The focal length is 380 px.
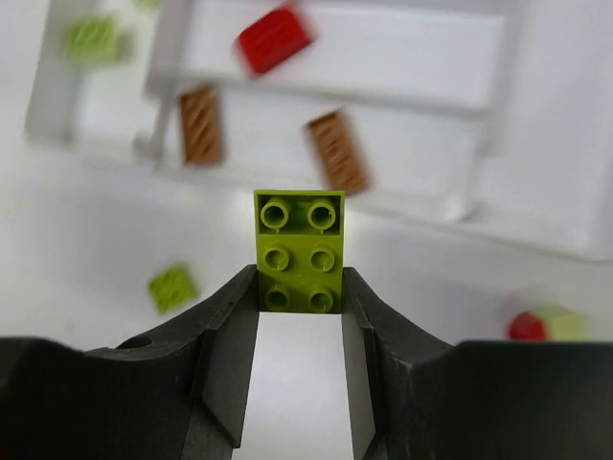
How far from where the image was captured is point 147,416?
57 millimetres

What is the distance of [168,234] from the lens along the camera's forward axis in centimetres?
33.3

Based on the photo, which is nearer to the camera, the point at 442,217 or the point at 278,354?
the point at 442,217

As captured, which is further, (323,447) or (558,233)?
(323,447)

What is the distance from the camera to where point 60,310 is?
35.5 cm

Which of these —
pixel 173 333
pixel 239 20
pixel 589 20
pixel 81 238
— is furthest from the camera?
pixel 81 238

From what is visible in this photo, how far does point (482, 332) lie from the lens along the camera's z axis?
279 mm

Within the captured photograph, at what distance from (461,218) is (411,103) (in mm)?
96

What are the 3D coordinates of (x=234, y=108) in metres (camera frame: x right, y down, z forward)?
(-0.069, -0.101, 0.320)

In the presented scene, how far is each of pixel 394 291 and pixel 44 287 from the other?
33.0 centimetres

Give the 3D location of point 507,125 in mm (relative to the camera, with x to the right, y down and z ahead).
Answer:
(143, -76, 277)

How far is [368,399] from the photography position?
0.227 feet

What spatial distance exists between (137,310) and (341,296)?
26.9cm

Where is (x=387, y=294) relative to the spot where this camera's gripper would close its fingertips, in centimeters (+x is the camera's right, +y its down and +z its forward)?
(6.2, 3.4, 14.5)

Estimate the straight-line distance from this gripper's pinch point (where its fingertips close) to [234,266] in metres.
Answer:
0.182

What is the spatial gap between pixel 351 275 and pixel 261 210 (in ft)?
0.125

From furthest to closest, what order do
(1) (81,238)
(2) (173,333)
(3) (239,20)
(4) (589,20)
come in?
1. (1) (81,238)
2. (3) (239,20)
3. (4) (589,20)
4. (2) (173,333)

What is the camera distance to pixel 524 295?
0.274 metres

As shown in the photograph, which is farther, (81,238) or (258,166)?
(81,238)

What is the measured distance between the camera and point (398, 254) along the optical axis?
293 millimetres

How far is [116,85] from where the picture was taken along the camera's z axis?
0.347 meters

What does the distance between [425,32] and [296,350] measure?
0.272 m

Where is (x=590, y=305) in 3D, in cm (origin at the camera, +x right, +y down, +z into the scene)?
(19.6, 5.6, 26.5)

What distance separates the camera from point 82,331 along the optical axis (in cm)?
34.9

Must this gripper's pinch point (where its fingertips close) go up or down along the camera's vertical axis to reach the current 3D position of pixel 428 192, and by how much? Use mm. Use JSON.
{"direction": "up", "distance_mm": 46}

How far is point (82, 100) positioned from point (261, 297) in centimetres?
32.7

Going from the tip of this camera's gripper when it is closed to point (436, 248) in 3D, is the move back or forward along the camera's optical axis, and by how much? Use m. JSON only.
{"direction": "forward", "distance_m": 0.138}
